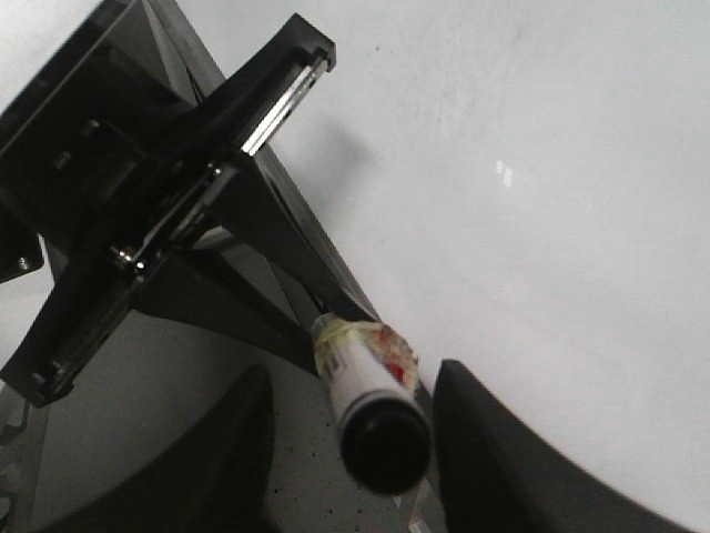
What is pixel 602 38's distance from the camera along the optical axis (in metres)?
0.204

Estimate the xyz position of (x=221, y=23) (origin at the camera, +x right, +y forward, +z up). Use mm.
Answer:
(-87, 369, 154)

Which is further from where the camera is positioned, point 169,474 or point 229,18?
point 229,18

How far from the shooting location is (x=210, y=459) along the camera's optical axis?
0.246 ft

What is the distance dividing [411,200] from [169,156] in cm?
11.8

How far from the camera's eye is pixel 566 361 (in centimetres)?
19.5

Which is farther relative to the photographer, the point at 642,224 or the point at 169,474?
the point at 642,224

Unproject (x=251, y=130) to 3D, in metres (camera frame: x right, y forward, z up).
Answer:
(-0.033, 0.180, 0.041)

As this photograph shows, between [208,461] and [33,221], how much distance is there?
126 mm

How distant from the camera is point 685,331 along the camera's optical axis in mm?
173

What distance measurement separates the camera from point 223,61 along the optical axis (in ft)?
1.172

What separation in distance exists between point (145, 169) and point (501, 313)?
5.44 inches

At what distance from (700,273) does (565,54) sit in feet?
0.314

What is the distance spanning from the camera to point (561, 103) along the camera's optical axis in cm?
21.0

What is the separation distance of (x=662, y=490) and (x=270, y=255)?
0.470 feet

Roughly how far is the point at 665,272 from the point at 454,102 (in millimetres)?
111

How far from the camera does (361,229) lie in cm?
26.3

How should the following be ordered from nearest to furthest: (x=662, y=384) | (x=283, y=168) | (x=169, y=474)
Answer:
(x=169, y=474) < (x=662, y=384) < (x=283, y=168)

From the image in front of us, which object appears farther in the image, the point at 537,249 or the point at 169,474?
the point at 537,249

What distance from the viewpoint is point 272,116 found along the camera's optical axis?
182mm

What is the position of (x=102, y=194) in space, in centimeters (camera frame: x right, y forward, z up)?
(-7.4, 16.4, 1.8)

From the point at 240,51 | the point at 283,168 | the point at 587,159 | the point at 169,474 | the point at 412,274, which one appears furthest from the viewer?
the point at 240,51

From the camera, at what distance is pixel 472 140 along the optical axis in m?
0.233
